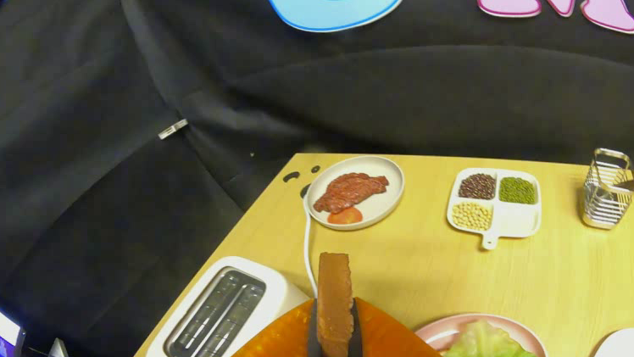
Prompt: Estimate depth: pixel <497, 328>. [inches] Reply in plain English.
Response: From the viewpoint of this photo, pixel <497, 328> is 9.2 inches away.

Prompt: Estimate depth: pixel <516, 335>. [inches] Reply in plain English.
Response: From the viewpoint of this photo, pixel <516, 335> is 8.5 inches away.

Prompt: Estimate depth: pixel <410, 198>. [inches] Reply in plain English.
Response: From the viewpoint of this photo, pixel <410, 198> is 20.8 inches away.

Prompt: Estimate depth: pixel <112, 271>. [inches] Reply in plain English.
Response: From the viewpoint of this photo, pixel <112, 271> is 27.2 inches away.

